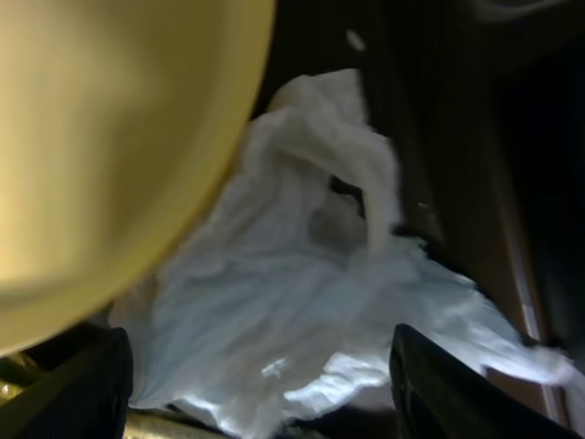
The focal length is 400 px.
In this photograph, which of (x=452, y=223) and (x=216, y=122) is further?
(x=452, y=223)

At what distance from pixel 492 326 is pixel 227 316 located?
0.070 metres

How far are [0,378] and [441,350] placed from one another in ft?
0.351

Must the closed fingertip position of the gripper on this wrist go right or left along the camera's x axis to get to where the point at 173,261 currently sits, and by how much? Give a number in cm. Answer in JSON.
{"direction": "left", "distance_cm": 1.8}

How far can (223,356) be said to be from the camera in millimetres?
94

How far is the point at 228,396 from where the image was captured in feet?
0.317

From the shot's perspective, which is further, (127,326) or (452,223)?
(452,223)

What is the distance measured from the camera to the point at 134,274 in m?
0.089

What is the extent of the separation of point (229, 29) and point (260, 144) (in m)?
0.028

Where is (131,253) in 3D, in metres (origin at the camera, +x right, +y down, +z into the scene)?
(-0.040, 0.008, 0.094)

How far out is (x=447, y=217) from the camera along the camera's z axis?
11.6 cm

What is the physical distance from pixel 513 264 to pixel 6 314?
13.5 cm

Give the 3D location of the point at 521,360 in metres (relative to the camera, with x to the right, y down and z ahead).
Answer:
(0.060, 0.037, 0.110)

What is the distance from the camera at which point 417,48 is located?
11.0cm

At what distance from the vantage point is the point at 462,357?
0.105 metres

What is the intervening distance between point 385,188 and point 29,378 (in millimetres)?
102

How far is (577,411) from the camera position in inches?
4.61

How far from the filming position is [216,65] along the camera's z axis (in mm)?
94

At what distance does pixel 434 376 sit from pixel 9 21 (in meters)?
0.129

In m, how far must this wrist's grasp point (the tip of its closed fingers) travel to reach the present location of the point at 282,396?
0.014

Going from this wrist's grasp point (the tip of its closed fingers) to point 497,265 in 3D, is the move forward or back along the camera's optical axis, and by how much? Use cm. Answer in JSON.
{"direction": "forward", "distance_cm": 1.8}

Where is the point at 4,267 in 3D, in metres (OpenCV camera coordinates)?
(-0.078, 0.013, 0.099)

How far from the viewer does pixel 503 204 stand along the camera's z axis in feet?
0.361

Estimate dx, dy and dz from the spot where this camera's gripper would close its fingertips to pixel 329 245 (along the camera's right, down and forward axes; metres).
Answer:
(0.018, -0.028, 0.002)
